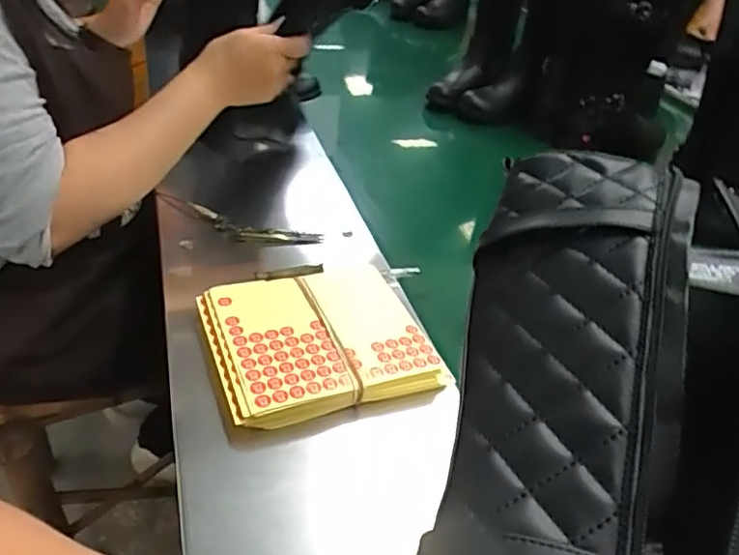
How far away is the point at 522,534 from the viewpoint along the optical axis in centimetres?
19.9

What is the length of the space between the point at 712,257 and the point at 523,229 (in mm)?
116

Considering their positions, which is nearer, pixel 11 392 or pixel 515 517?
pixel 515 517

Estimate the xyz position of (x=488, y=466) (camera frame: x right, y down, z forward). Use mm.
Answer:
(43, 69, 218)

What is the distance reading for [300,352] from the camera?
20.46 inches

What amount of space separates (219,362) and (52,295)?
0.992 ft

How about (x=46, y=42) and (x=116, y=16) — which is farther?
(x=116, y=16)

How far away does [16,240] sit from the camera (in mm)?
550

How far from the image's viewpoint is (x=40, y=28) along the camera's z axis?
0.581 m

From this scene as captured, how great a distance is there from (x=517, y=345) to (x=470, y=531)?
0.075 meters

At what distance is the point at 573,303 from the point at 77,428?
3.670 feet

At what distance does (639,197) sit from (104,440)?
1124 mm

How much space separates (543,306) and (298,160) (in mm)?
607

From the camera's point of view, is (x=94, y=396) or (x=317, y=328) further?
(x=94, y=396)

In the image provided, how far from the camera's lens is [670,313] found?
0.230 metres

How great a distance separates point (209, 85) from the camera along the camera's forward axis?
661 millimetres

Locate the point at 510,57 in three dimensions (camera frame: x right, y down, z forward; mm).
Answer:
(283, -441, 1203)

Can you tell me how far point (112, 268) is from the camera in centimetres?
71.6

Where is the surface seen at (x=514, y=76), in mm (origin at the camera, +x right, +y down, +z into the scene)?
(287, -396, 1186)

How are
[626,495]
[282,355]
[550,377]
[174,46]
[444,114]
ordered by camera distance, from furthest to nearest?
[174,46] > [444,114] > [282,355] > [550,377] > [626,495]

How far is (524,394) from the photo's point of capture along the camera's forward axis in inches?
9.14

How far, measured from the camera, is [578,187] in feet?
0.964

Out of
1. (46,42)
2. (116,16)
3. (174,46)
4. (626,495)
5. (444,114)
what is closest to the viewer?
(626,495)
